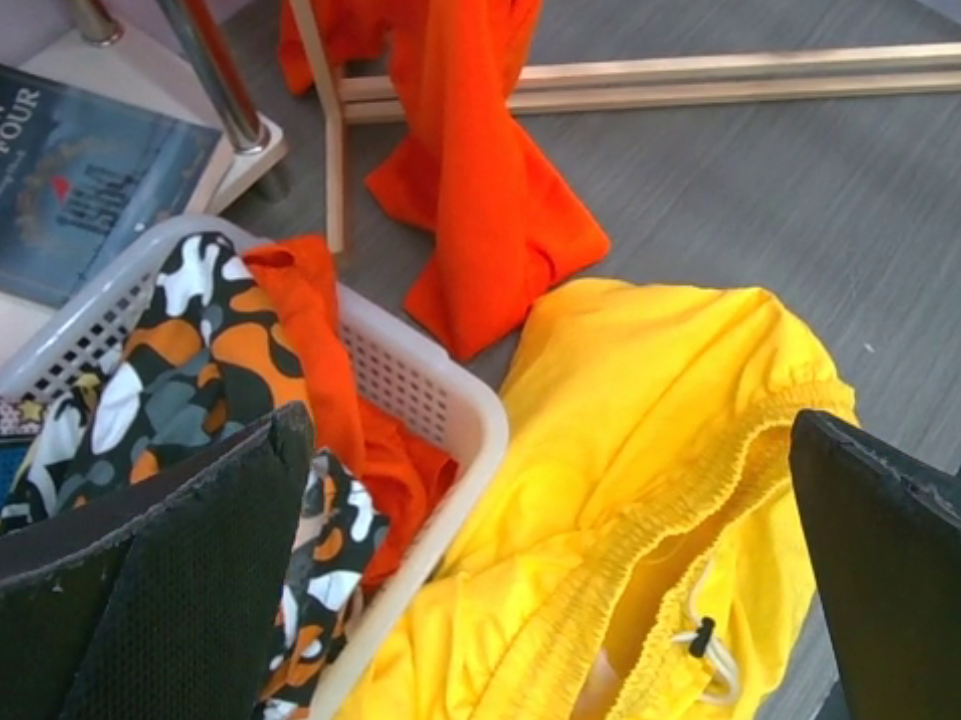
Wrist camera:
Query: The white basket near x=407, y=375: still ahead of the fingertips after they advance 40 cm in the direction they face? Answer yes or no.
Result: no
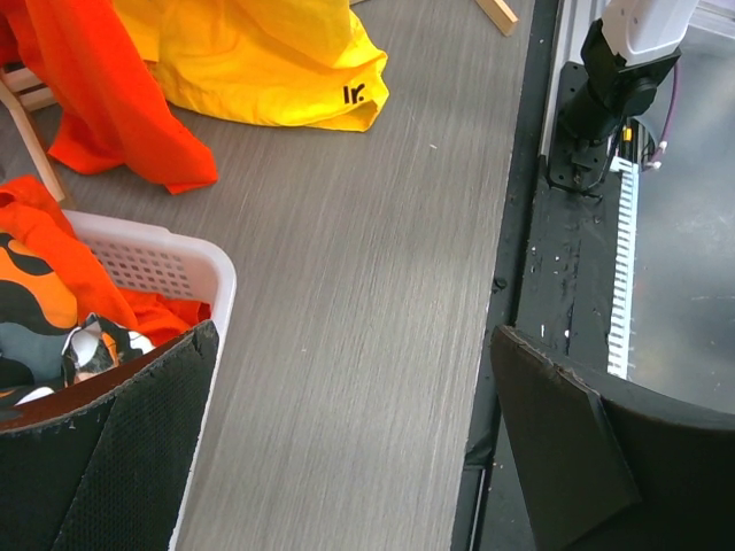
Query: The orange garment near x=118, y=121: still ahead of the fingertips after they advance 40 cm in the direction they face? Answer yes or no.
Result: no
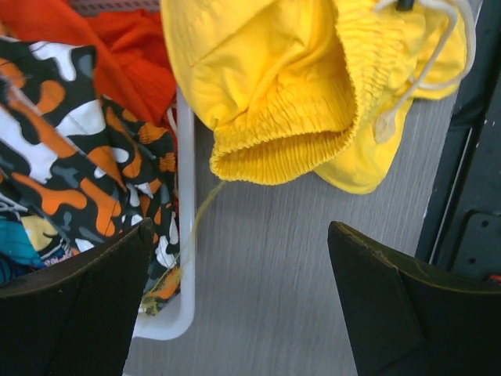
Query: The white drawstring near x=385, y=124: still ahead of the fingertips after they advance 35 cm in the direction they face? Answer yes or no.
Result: no
